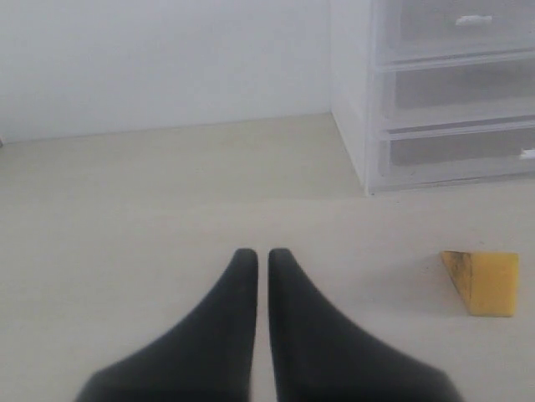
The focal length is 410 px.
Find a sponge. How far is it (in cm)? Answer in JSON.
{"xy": [485, 282], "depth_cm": 31.2}
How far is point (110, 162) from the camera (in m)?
0.613
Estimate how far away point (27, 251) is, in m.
0.450
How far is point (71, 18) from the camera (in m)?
0.602
